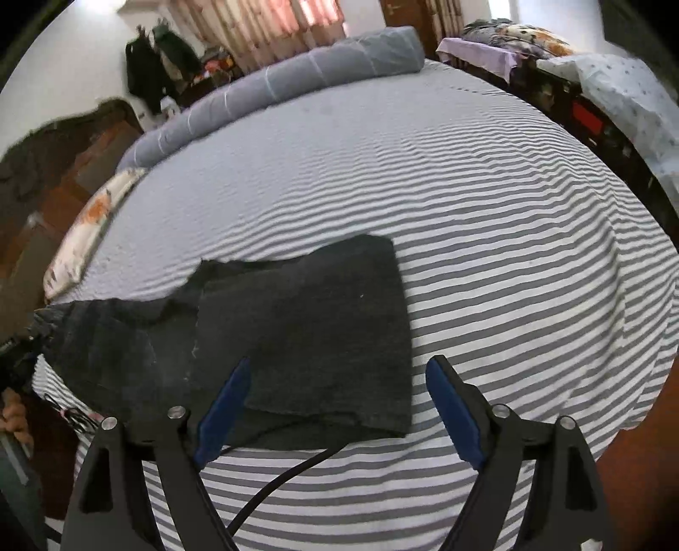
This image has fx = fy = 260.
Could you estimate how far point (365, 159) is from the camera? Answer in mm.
about 404mm
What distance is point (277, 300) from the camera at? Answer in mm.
about 291mm
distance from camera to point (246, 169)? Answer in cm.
about 50cm
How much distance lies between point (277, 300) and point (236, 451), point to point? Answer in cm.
about 17cm
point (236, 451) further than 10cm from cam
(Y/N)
Y
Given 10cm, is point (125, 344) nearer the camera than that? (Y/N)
N
